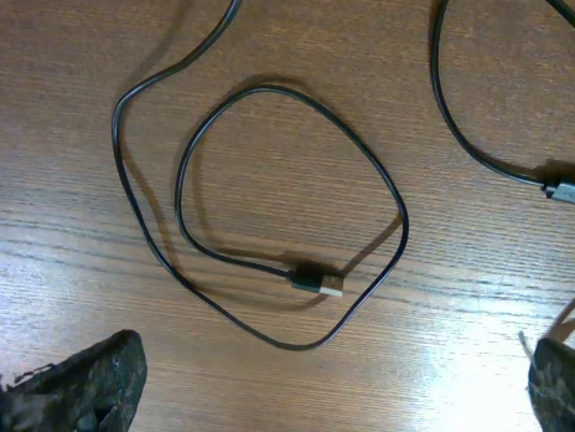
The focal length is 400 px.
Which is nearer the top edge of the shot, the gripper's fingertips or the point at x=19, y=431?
the gripper's fingertips
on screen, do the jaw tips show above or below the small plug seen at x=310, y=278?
below
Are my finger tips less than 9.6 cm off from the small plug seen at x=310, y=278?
no
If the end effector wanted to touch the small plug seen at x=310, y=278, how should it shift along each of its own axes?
left: 1.8 cm, down: 6.2 cm, forward: 12.2 cm
